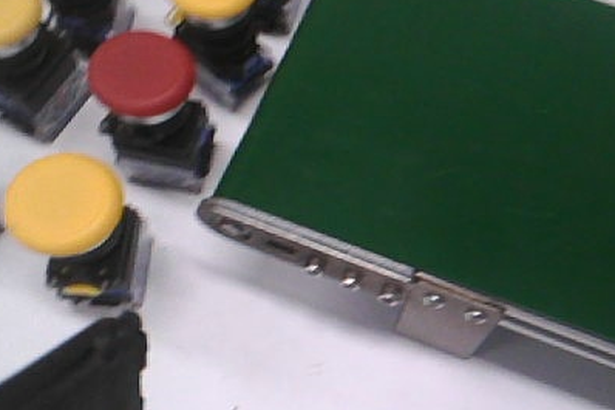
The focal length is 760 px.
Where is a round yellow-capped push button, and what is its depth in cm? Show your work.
Location: (64, 208)
Opposite edges: (64, 153), (64, 256)
Span in pixels = 256 - 153 = 103 px
Real span ≈ 3.6 cm
Distance from the camera = focal length · real span / span in pixels = 760 · 3.6 / 103 = 26.6 cm
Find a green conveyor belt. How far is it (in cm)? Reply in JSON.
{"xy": [592, 164], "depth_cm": 29.3}
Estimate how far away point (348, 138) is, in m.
0.29
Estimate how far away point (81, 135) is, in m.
0.35
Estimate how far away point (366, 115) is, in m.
0.29
